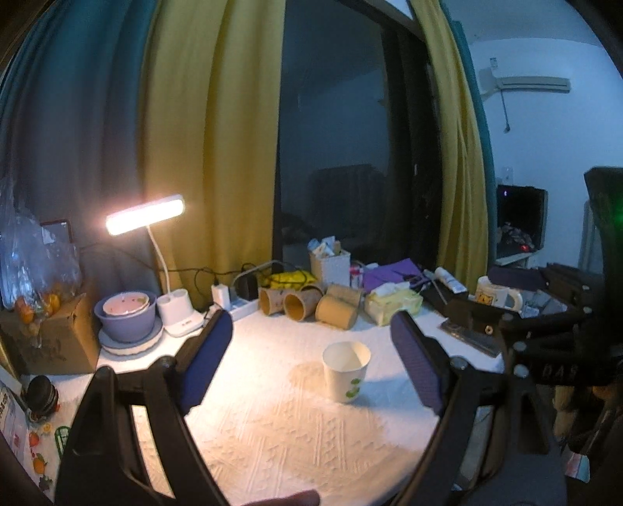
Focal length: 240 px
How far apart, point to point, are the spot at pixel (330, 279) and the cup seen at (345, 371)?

about 417mm

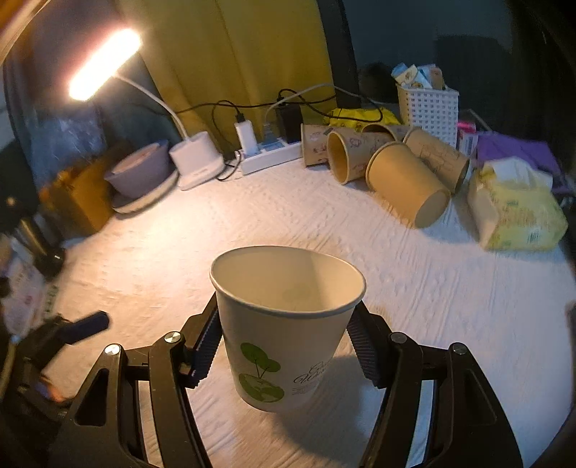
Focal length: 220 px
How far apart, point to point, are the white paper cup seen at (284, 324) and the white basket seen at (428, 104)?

about 371mm

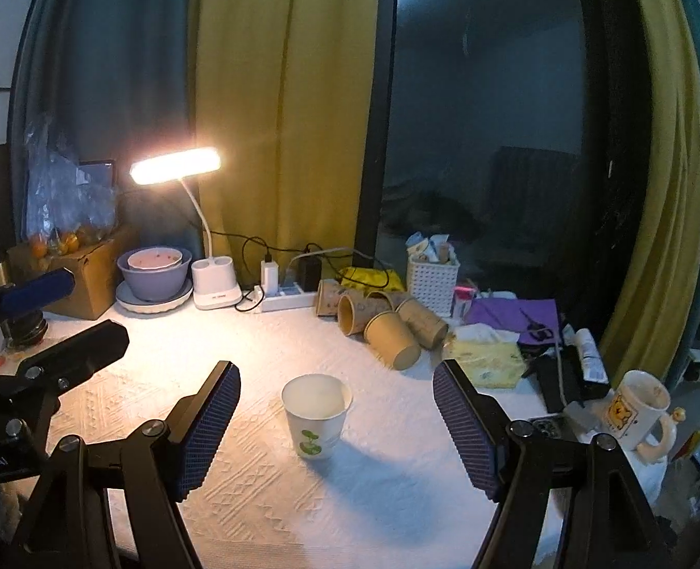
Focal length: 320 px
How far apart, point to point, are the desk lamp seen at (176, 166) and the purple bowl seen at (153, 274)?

about 214mm

